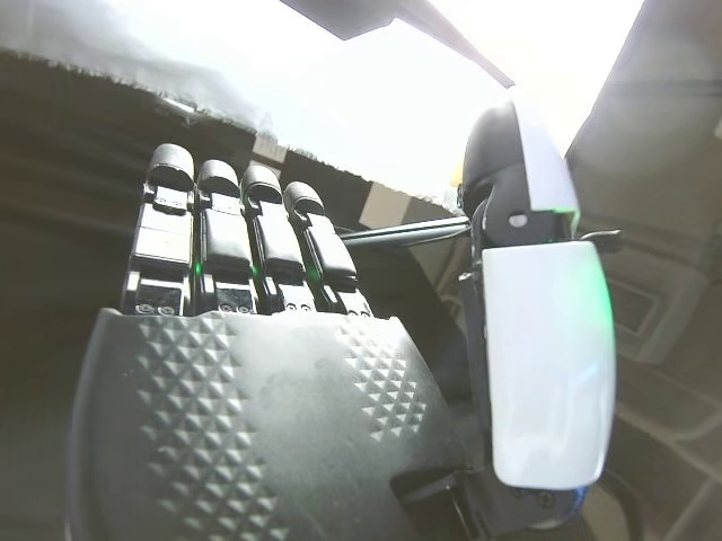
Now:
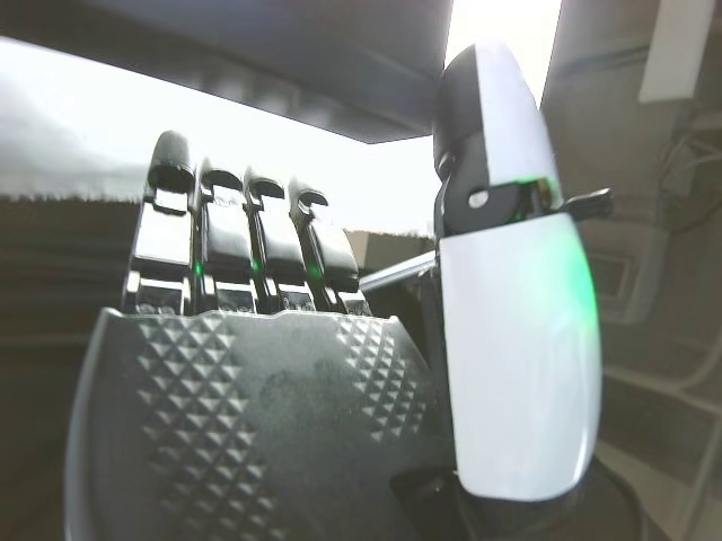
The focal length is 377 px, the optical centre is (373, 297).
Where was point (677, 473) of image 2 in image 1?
[650, 522]
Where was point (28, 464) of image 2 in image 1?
[20, 319]
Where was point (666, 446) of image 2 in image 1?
[646, 493]
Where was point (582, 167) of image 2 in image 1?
[636, 193]
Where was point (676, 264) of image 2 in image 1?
[707, 314]
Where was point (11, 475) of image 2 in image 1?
[3, 323]
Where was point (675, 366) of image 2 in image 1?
[677, 417]
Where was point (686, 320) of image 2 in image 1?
[702, 373]
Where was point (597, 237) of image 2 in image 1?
[633, 268]
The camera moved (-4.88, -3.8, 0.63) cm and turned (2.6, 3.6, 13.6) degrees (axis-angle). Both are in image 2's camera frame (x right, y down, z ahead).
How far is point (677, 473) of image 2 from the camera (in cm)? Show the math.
Same point in image 1: (650, 522)
Lens distortion: too large to triangulate
Depth by eye ≈ 198.6 cm
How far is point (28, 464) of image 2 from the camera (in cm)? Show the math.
Same point in image 1: (20, 319)
Lens distortion: too large to triangulate
Depth by eye ≈ 40.3 cm
